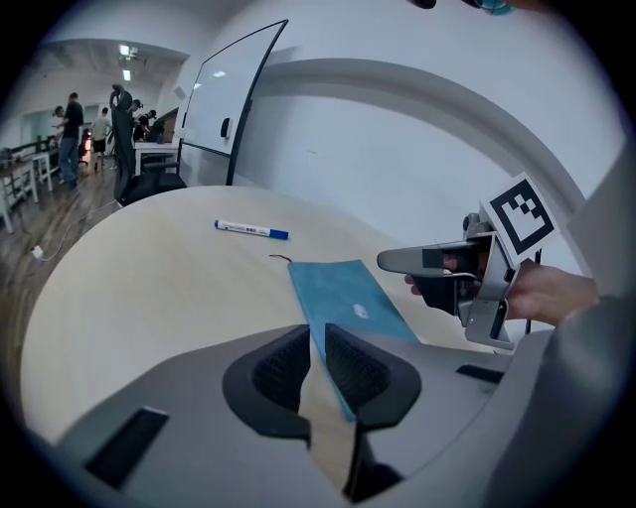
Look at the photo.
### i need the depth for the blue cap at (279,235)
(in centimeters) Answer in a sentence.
Along the camera's viewing axis, the blue cap at (279,235) is 30.5 cm out.

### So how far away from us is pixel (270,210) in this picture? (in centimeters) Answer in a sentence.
From where the picture was taken, pixel (270,210) is about 42.8 cm away.

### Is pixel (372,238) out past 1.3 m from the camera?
no

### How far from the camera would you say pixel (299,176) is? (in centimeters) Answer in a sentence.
The estimated depth of pixel (299,176) from the camera is 89.1 cm.

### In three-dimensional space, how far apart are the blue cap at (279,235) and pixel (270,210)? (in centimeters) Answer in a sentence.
The blue cap at (279,235) and pixel (270,210) are 16.5 cm apart.

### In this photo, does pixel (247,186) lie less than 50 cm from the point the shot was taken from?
no

